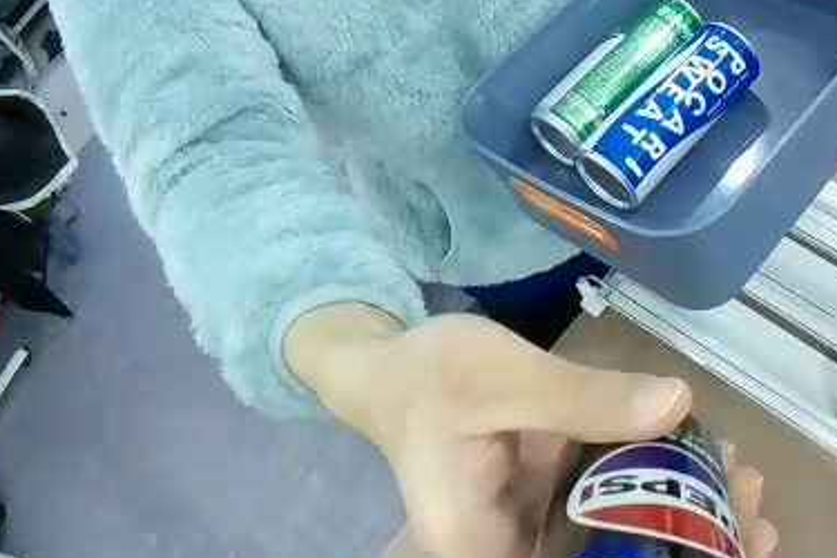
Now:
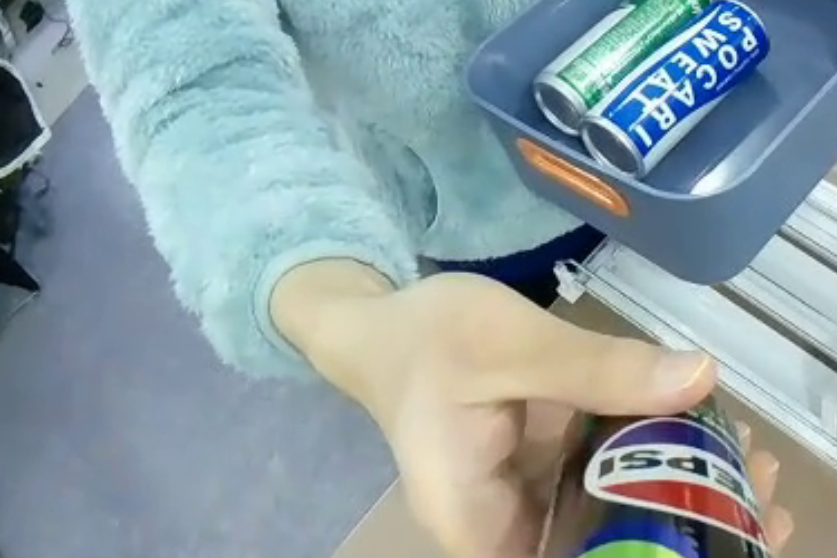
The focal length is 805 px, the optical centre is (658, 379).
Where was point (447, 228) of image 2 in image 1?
[462, 256]
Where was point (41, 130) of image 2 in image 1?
[67, 159]
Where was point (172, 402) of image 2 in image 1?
[208, 421]
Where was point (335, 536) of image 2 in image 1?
[373, 549]
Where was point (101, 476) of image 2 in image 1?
[139, 496]
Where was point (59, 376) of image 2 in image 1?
[93, 398]
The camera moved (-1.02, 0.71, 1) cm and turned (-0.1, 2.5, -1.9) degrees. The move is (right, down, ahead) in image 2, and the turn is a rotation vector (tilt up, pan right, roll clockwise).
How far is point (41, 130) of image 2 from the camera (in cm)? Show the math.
In image 1: (67, 159)
Lens distortion: too large to triangulate
Estimated depth ≈ 188.6 cm
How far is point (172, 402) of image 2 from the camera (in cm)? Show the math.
In image 1: (208, 421)
Lens distortion: too large to triangulate
Estimated depth ≈ 174.9 cm
